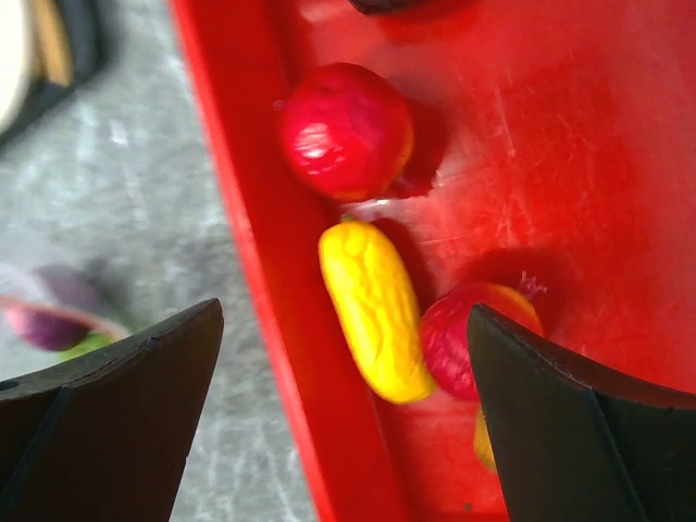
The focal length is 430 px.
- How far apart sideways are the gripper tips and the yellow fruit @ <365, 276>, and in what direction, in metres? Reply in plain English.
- The sideways correction needed to align the end effector with the yellow fruit @ <365, 276> is 0.010 m right.
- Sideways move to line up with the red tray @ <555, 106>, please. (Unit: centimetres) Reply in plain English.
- Measured sideways from the fingers, the position of the red tray @ <555, 106> is 11.5 cm right.
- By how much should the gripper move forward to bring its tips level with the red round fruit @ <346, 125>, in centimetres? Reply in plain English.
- Only counting the approach direction, the red round fruit @ <346, 125> is forward of the fingertip plane by 10.5 cm.
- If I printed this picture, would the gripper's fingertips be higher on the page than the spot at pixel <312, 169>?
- No.
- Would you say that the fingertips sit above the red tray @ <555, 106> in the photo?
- No.
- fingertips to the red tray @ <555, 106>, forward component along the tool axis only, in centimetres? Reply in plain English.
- In the gripper's forward direction, the gap from the tips to the red tray @ <555, 106> measures 13.6 cm.
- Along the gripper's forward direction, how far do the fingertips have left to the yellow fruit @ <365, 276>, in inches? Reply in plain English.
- Counting only the direction the gripper points, the yellow fruit @ <365, 276> is ahead of the jaw tips by 2.8 in.
